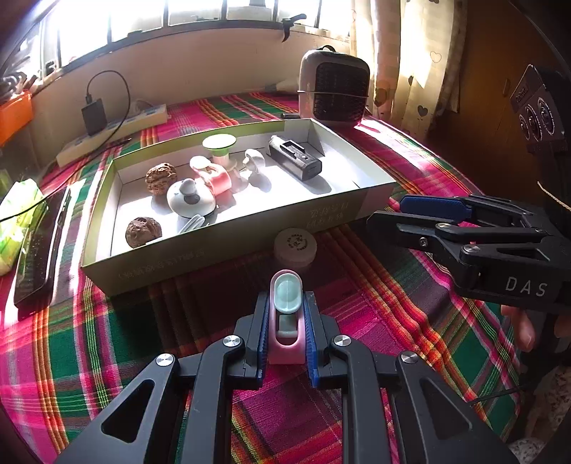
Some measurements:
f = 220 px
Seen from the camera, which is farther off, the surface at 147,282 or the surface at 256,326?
surface at 147,282
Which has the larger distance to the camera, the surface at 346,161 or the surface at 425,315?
surface at 346,161
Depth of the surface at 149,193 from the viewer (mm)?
184
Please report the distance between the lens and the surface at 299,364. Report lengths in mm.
107
